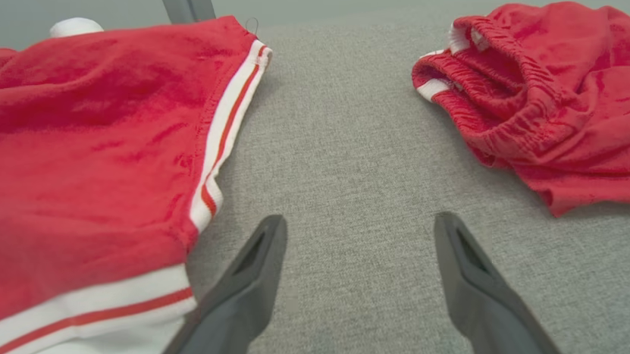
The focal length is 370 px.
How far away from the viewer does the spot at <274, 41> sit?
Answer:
approx. 34.9 cm
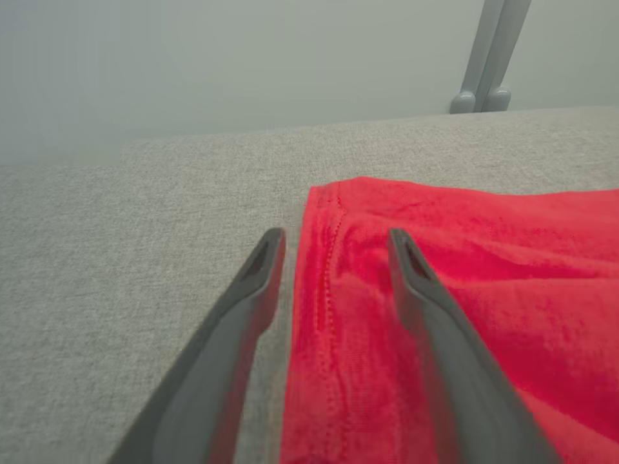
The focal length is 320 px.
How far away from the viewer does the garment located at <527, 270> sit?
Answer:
approx. 11.8 cm
